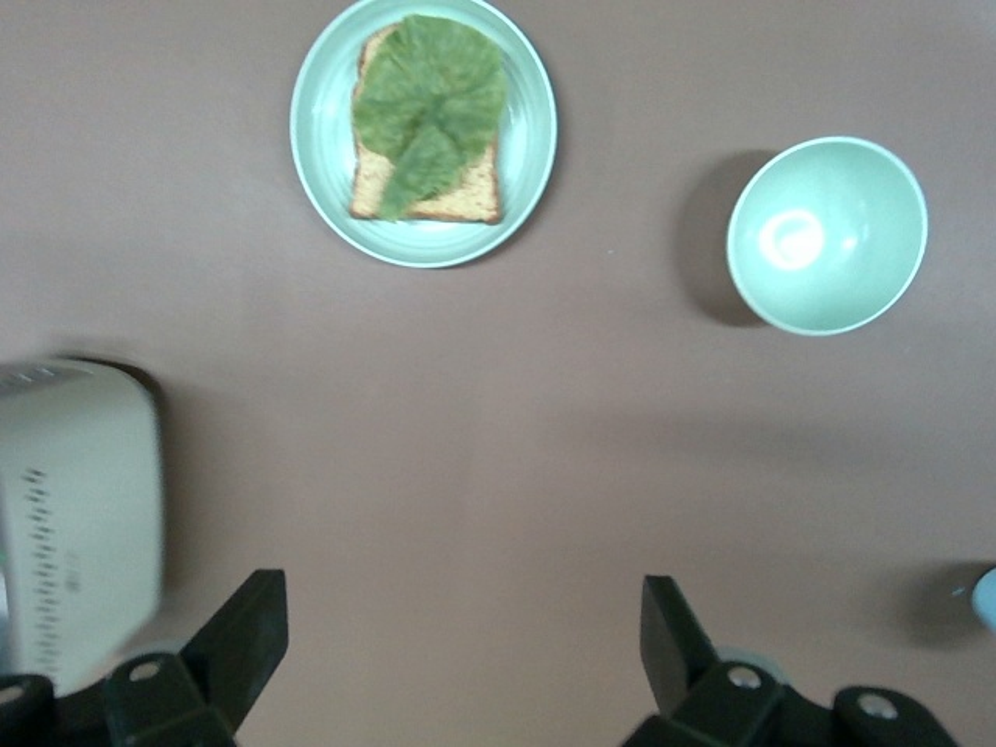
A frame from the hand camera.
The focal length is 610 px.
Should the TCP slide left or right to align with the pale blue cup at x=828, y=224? It's right for the pale blue cup at x=828, y=224.
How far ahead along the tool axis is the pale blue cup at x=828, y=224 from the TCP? The pale blue cup at x=828, y=224: 306 millimetres.
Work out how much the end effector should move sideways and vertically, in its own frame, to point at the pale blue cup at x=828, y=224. You'd move 257 millimetres right and 154 millimetres up.
